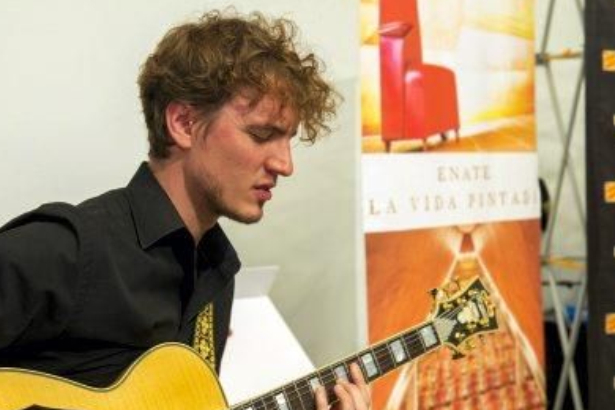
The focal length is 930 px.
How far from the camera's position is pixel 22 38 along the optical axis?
3.32 metres

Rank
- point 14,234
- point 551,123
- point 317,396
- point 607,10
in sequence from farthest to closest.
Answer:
1. point 551,123
2. point 607,10
3. point 317,396
4. point 14,234

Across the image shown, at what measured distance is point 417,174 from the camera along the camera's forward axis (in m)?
2.84

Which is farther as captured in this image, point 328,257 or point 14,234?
point 328,257

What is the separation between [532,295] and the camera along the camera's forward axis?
3255mm

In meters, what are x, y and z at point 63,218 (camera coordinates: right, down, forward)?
(-0.39, 0.02, 1.47)

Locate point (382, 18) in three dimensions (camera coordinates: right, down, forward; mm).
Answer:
(218, -548, 2704)

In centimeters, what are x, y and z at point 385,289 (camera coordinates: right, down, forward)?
(23, 25, 279)

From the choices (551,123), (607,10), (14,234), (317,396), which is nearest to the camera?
(14,234)

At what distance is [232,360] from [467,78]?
1154mm

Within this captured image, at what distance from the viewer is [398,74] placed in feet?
9.02

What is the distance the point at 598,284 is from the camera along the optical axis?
11.2ft

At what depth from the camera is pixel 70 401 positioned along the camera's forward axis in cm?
143

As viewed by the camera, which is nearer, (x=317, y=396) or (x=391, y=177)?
(x=317, y=396)

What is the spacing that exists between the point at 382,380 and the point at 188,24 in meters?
1.45

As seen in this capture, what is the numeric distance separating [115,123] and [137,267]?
198 centimetres

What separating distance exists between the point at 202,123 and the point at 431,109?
1.31 metres

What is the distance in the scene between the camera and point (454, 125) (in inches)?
115

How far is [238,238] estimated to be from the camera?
3.43 metres

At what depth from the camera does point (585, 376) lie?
4226 millimetres

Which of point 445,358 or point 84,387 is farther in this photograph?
point 445,358

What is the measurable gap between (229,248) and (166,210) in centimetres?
18

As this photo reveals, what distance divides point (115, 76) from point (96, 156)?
1.02 feet
